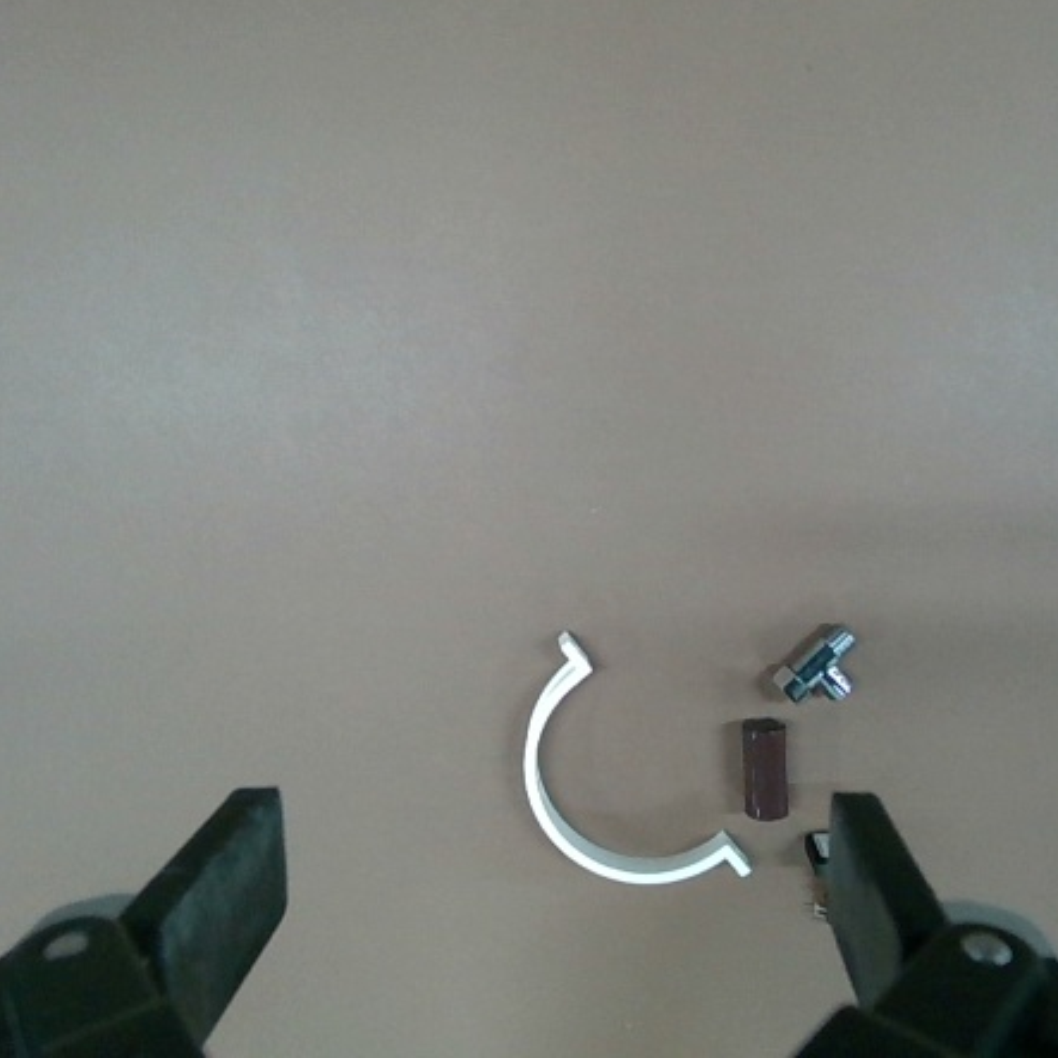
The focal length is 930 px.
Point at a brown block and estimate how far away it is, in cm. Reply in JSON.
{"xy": [763, 765], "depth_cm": 61.2}
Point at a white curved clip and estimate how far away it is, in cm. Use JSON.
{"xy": [638, 870], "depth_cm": 61.6}
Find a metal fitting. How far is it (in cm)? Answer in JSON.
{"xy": [822, 665], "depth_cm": 60.9}
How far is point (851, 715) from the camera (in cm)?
63.0
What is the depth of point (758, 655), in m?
0.625
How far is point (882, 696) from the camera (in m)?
0.630
